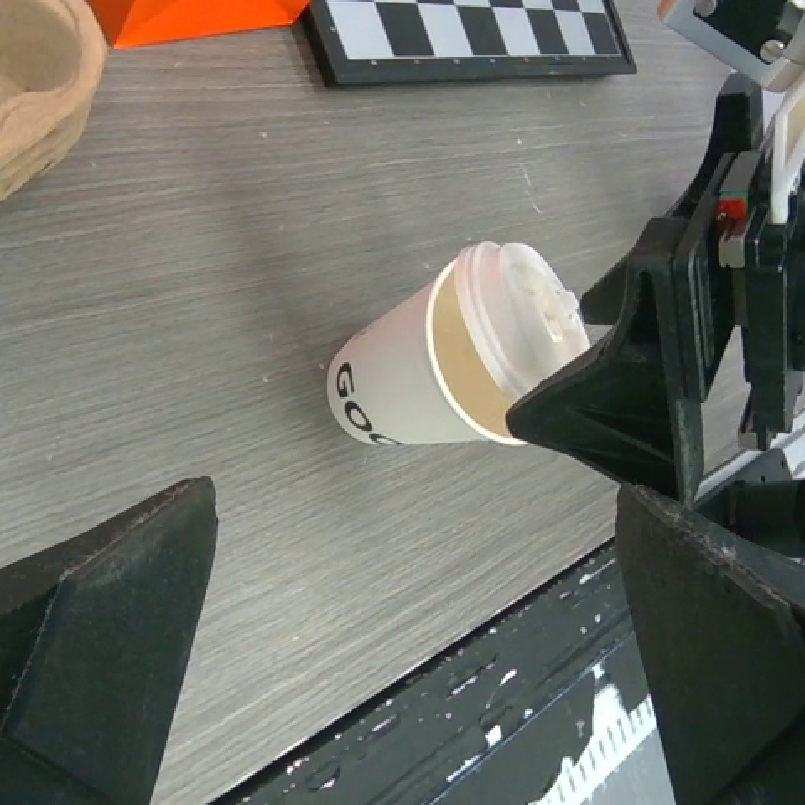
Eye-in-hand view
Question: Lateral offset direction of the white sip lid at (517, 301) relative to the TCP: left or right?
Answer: Right

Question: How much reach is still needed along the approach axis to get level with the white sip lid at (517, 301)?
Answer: 6 inches

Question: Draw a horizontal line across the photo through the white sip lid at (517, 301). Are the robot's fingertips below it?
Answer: Yes

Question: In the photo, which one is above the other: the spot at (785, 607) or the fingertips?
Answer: The fingertips

